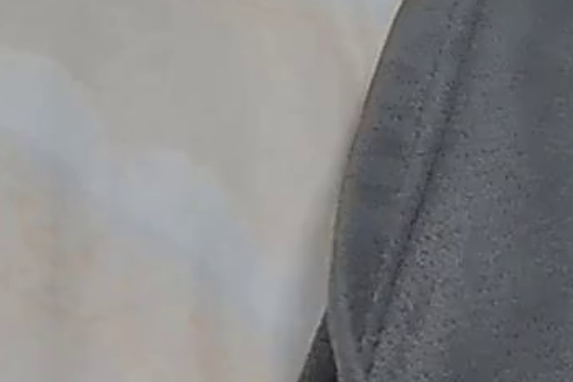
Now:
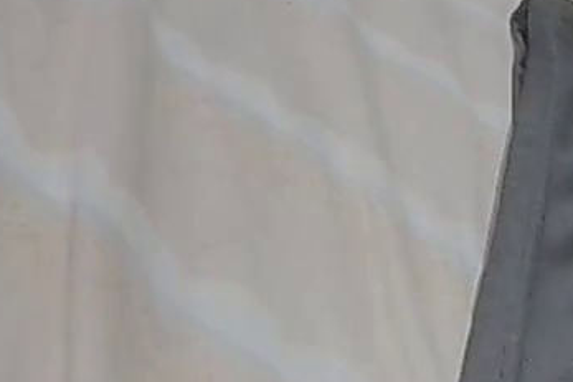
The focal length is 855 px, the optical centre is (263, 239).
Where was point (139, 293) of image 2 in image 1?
out of view
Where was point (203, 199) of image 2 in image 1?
out of view
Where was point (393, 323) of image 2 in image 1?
out of view
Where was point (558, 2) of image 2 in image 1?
out of view
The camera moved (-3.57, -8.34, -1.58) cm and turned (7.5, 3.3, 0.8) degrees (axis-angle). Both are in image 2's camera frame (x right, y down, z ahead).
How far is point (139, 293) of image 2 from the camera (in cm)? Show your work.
In image 1: out of view, so can't triangulate
Depth: about 18.9 cm
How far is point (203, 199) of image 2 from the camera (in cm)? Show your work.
In image 1: out of view, so can't triangulate
Depth: about 21.8 cm
